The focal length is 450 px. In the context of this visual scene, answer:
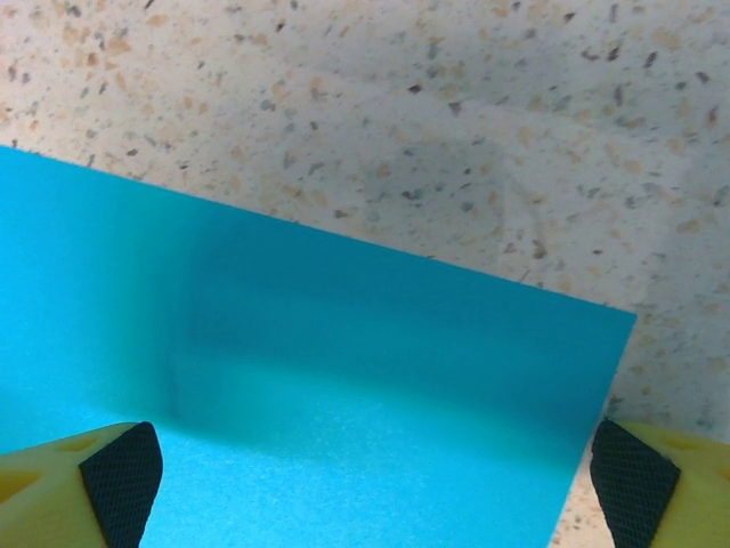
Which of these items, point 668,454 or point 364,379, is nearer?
point 668,454

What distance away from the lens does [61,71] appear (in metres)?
0.094

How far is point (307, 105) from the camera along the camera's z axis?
0.291 ft

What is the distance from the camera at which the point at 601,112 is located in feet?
0.269

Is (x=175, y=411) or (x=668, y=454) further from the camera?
(x=175, y=411)

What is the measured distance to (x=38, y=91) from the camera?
95 millimetres

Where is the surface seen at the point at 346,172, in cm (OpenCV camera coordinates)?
(-0.4, -2.1, 9.0)

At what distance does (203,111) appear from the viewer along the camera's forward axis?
0.300ft

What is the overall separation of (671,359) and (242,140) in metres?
0.097

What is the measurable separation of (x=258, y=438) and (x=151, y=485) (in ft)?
0.077

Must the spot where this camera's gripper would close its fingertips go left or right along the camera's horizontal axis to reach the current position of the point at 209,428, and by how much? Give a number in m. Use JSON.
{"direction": "left", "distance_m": 0.038}

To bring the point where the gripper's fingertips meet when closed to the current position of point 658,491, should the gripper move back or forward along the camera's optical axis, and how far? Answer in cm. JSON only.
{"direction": "back", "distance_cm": 2.0}

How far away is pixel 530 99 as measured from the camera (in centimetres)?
8.3

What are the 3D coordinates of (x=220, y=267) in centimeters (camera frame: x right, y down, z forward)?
(-3.2, -0.2, 9.7)

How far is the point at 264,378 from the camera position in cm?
10.0

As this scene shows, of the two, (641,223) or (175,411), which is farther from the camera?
(175,411)

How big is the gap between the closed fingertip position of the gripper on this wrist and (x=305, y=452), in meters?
0.019

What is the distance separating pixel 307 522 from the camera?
106mm

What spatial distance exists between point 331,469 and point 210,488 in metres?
0.031

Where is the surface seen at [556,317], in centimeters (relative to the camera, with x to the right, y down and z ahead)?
(3.8, 0.8, 9.0)

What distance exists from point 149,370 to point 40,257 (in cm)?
3.6

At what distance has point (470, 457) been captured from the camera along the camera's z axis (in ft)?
0.320

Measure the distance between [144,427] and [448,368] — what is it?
6.4 cm

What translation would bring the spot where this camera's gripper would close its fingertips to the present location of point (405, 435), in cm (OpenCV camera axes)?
(0.7, 0.0, 0.6)

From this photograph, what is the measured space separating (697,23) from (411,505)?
0.110 meters
